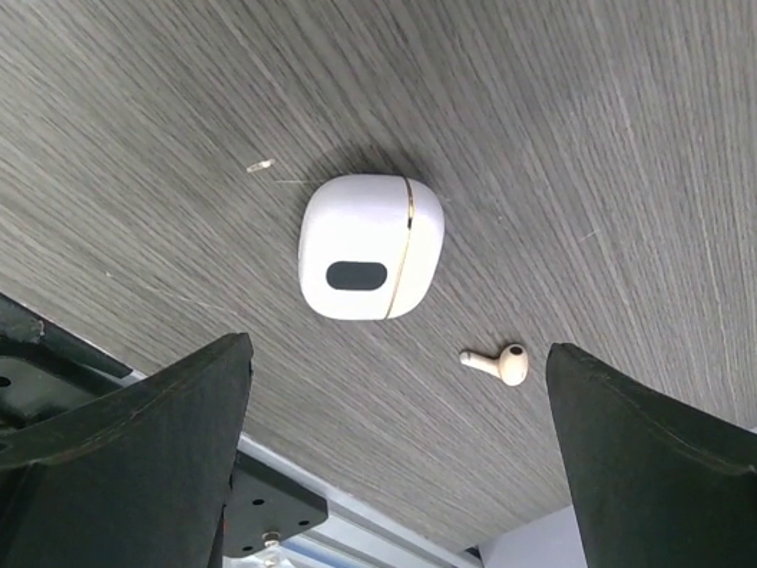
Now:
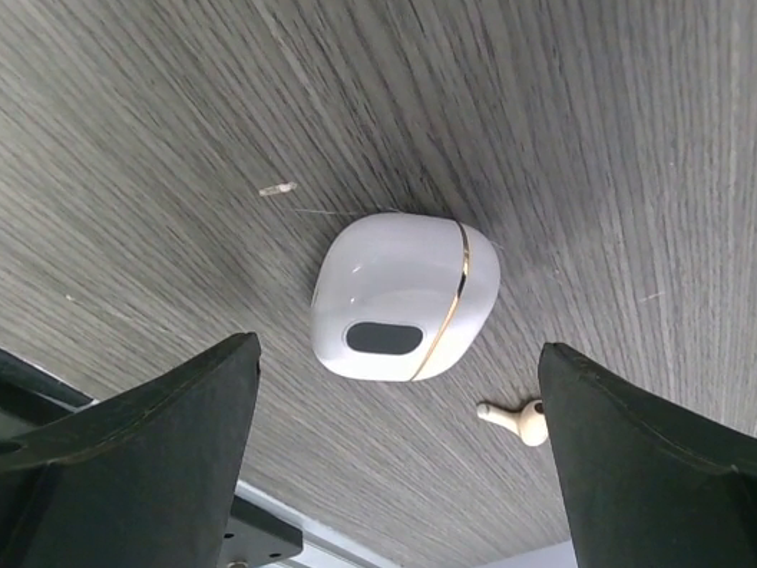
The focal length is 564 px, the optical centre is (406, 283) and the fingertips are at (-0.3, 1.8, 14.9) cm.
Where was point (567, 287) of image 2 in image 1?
[512, 232]
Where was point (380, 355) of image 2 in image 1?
[356, 291]
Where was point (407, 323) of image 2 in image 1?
[373, 260]
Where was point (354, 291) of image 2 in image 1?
[327, 237]
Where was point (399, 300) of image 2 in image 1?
[362, 242]
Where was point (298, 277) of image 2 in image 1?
[287, 240]
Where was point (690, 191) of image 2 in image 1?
[595, 136]
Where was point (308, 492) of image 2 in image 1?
[326, 456]
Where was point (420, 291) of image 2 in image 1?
[378, 233]
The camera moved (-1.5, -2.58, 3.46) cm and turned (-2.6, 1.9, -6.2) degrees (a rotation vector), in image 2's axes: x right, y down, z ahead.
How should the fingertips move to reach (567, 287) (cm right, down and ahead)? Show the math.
Same point in image 1: (512, 232)
Lens distortion: small
With the camera's turn undone = (512, 232) rotated by (2.6, -1.9, 6.2) degrees = (499, 217)
Disparity in y = 217 - 287 = -70 px
Pixels from centre = 217 - 283 = -66 px
Depth = (focal length * move down - pixels from centre * move ahead) / disparity = (564 * (-2.58) - (-66) * 3.46) / (-70) = (-1455.12 - (-228.36)) / (-70) = -1226.76 / (-70) = 17.5 cm
Right of the camera = (x - centre x) * depth / focal length = (567 - 406) * 17.5 / 564 = 5.0 cm
Down from the camera = (y - centre y) * depth / focal length = (287 - 283) * 17.5 / 564 = 0.1 cm
Offset = (right, down, depth) - fingertips = (5.0, 0.1, 17.5) - (-0.3, 1.8, 14.9) = (5.3, -1.7, 2.6) cm
Would closing now pinch that exact spot? no
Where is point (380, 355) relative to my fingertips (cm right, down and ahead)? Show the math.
Same point in image 1: (356, 291)
Lens distortion: small
With the camera's turn undone = (356, 291) rotated by (2.6, -1.9, 6.2) degrees = (338, 259)
Disparity in y = 259 - 355 = -96 px
Pixels from centre = 259 - 283 = -24 px
Depth = (focal length * move down - pixels from centre * move ahead) / disparity = (564 * (-2.58) - (-24) * 3.46) / (-96) = (-1455.12 - (-83.04)) / (-96) = -1372.08 / (-96) = 14.3 cm
Right of the camera = (x - centre x) * depth / focal length = (380 - 406) * 14.3 / 564 = -0.7 cm
Down from the camera = (y - centre y) * depth / focal length = (355 - 283) * 14.3 / 564 = 1.8 cm
Offset = (right, down, depth) - fingertips = (-0.7, 1.8, 14.3) - (-0.3, 1.8, 14.9) = (-0.4, 0.0, -0.6) cm
Would closing now pinch that exact spot? yes
